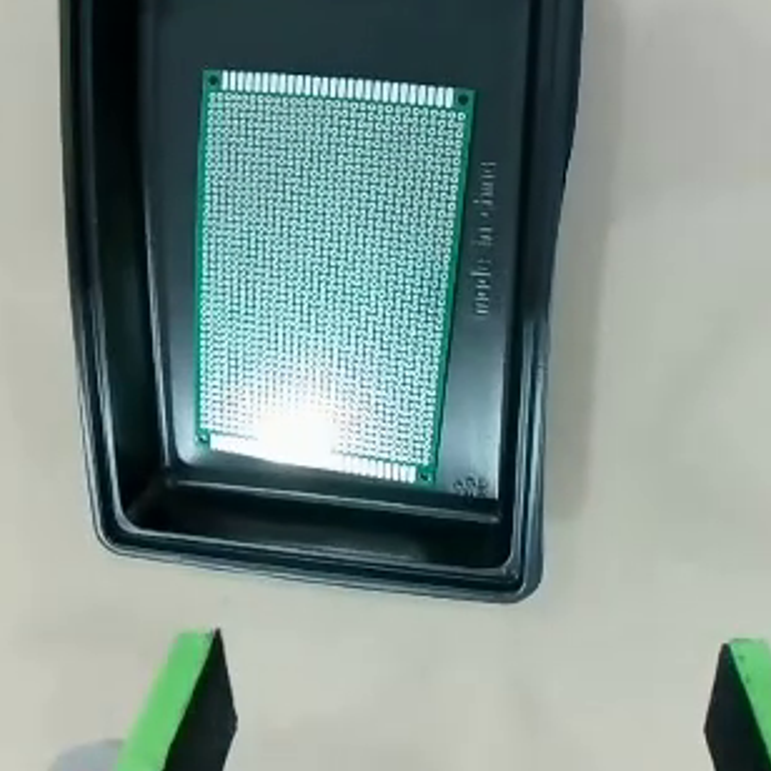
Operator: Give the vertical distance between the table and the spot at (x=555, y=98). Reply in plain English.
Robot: The spot at (x=555, y=98) is 2.9 cm above the table.
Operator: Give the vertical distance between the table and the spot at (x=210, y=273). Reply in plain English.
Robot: Relative to the table, the height of the spot at (x=210, y=273) is 0.0 cm.
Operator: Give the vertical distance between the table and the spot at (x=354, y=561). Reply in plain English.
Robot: Relative to the table, the height of the spot at (x=354, y=561) is 2.7 cm.
